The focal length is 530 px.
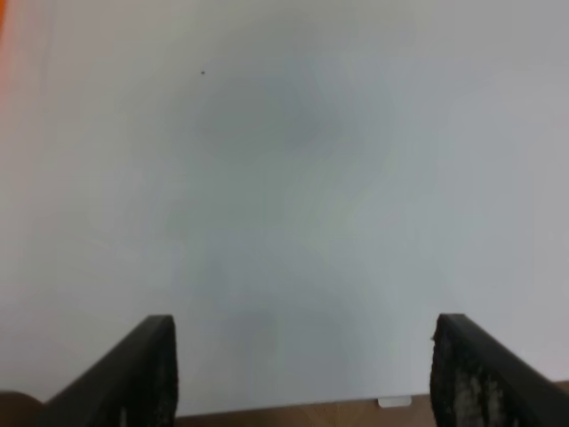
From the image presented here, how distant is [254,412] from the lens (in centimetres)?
33.7

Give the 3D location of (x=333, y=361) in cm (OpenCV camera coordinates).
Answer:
(3.2, 9.0, 33.4)

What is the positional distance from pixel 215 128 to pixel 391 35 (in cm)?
15.3

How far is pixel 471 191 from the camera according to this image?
0.366 metres

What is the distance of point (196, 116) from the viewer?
0.400 metres

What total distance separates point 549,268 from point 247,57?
26.1 centimetres

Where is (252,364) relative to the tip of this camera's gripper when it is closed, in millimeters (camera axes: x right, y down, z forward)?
(-24, 62, 217)

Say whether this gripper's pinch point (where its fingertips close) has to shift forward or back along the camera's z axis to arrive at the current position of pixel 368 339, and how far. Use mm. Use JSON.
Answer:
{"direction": "forward", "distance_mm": 218}

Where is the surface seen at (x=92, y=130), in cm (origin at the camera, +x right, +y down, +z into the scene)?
(-14.1, -6.4, 40.2)

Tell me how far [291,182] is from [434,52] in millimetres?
149

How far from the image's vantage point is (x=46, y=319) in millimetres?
355

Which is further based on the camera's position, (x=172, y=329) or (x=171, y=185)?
(x=171, y=185)

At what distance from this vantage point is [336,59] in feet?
1.342

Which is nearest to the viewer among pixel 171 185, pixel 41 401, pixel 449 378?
pixel 449 378

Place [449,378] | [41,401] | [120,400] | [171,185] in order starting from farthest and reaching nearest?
[171,185]
[41,401]
[449,378]
[120,400]

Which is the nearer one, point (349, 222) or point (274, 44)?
point (349, 222)

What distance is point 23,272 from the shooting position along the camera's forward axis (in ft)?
1.205

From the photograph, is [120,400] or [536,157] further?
[536,157]

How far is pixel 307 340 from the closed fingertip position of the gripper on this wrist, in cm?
22.5

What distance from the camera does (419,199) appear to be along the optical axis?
1.202 ft

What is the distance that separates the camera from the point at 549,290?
34.1 centimetres

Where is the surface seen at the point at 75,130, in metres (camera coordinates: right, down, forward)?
(-0.155, -0.065, 0.403)

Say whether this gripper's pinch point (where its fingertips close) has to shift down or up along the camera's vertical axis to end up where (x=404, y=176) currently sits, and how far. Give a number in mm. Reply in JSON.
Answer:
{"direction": "up", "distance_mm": 59}

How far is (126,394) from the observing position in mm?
89

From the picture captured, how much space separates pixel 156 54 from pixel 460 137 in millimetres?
238

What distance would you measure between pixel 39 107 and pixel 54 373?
7.84 inches
